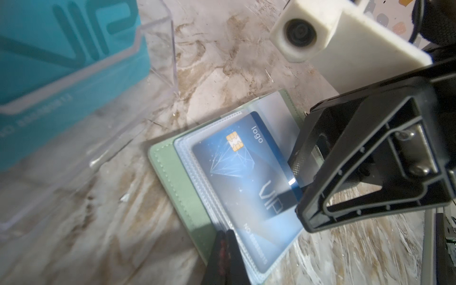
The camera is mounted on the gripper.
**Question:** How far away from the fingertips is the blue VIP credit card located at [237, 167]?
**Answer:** Around 4.2 cm, I'd say.

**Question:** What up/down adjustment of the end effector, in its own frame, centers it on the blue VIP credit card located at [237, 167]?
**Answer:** Shift 3.1 cm up.

